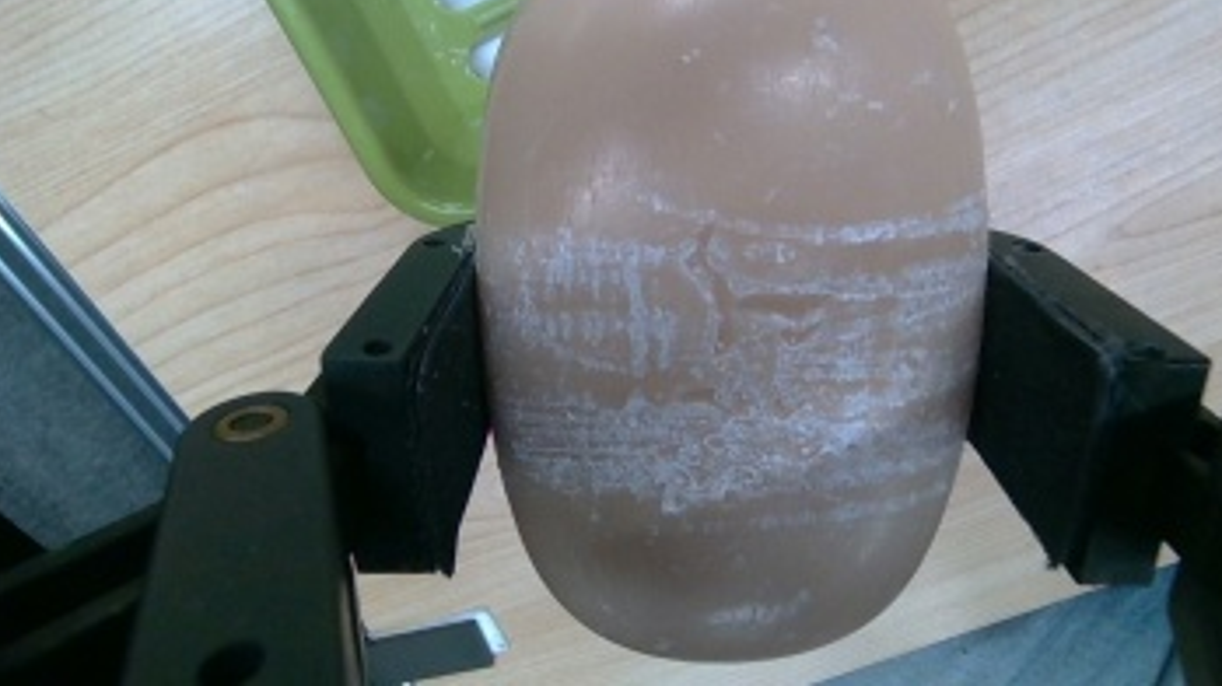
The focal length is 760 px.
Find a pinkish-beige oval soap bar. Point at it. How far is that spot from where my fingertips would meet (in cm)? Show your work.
Where the fingertips would meet: at (709, 316), depth ~ 11.4 cm
Pinkish-beige oval soap bar: at (733, 183), depth ~ 6.2 cm
Forward = object depth - fingertip depth = 6.2 - 11.4 = -5.2 cm
Right of the fingertips ~ -0.2 cm
Down from the fingertips ~ -1.4 cm
Total distance = sqrt(forward**2 + right**2 + down**2) = sqrt((-5.2)**2 + (-0.2)**2 + (-1.4)**2) = 5.4 cm
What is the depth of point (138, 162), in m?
0.195
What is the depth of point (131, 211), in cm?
20.0
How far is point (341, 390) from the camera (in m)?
0.066
